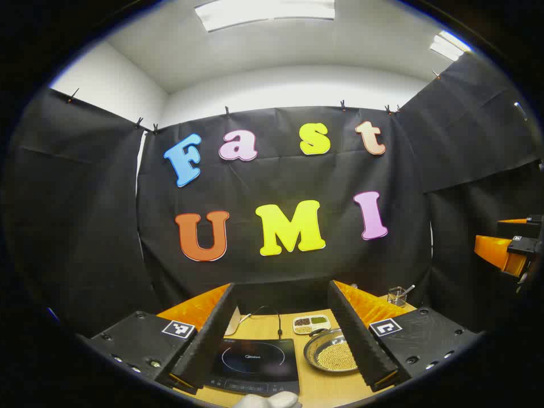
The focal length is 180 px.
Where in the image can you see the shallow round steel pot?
(331,352)

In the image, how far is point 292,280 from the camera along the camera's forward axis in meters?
0.87

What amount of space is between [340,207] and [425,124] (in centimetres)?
91.0

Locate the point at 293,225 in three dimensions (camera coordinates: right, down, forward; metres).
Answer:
(0.113, 0.126, 0.934)

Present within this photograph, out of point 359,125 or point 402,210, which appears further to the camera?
point 359,125

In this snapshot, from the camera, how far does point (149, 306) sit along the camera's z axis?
2.356 ft

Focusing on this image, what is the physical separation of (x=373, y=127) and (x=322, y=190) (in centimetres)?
66.6

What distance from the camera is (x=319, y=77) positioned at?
1.33 metres

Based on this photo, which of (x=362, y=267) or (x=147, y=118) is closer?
(x=362, y=267)

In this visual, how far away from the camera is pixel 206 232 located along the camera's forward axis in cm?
93.1

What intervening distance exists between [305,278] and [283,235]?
0.29 metres

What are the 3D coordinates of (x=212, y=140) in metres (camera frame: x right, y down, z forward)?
(-0.378, -0.450, 1.031)

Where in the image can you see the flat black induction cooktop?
(257, 362)

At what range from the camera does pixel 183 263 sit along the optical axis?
2.895ft

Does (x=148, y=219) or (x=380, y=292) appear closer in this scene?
(x=380, y=292)

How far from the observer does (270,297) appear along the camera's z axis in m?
0.84

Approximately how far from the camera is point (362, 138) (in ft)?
3.26

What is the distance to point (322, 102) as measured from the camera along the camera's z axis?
44.59 inches

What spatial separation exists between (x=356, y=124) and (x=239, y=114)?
0.78 meters
